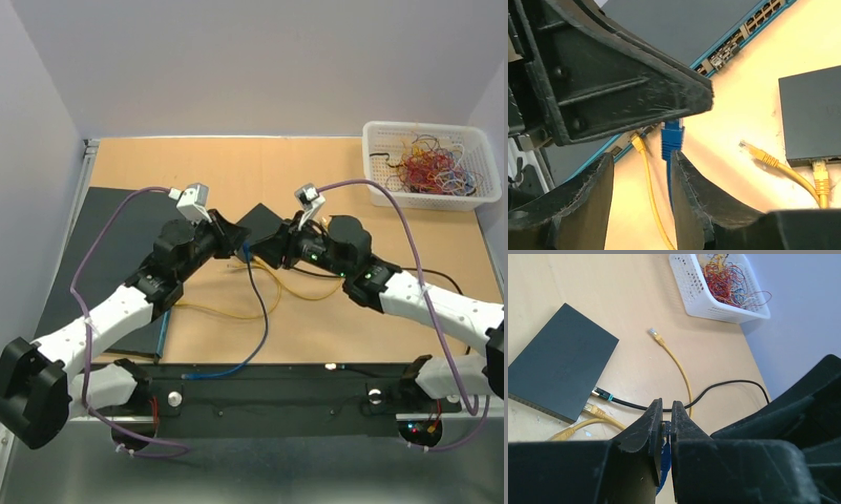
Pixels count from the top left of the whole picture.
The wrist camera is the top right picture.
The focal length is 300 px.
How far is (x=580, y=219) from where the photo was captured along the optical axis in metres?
0.08

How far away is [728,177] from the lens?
0.35 meters

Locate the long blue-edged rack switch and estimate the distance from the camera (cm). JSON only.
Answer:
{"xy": [734, 7], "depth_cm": 40.2}

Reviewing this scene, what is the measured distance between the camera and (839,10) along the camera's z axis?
14.80 inches

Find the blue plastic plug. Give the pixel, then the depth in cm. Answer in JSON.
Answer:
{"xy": [672, 139], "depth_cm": 17.1}

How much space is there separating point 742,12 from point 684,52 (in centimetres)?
9.0

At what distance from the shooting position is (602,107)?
157 millimetres

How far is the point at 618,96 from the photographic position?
0.508ft

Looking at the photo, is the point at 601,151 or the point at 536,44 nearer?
the point at 536,44

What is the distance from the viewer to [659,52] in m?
0.17

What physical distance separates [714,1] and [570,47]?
0.33 m

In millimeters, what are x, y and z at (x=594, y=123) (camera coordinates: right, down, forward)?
(-44, -1, 161)

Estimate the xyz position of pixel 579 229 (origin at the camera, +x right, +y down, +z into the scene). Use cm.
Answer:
(-2.5, 2.7, 7.7)

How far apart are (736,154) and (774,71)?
116mm

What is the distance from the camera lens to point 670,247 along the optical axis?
1.112 feet

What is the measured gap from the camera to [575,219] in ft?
0.24

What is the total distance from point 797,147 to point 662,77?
8.20 inches

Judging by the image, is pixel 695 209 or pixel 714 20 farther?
pixel 714 20

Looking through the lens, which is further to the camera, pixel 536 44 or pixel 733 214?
pixel 536 44
